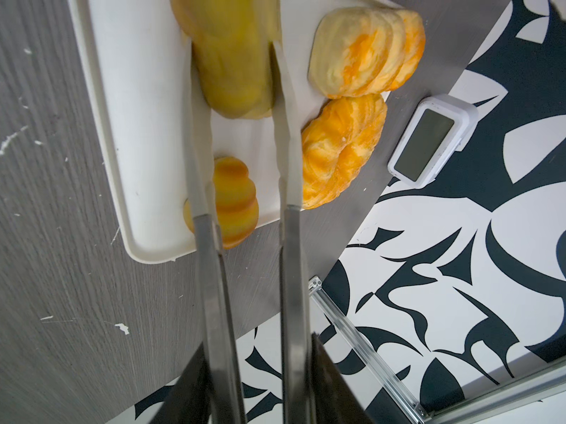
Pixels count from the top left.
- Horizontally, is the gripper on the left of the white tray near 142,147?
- nope
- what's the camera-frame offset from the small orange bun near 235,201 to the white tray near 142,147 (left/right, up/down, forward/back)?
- left by 6.2 cm, up by 3.5 cm and back by 3.2 cm
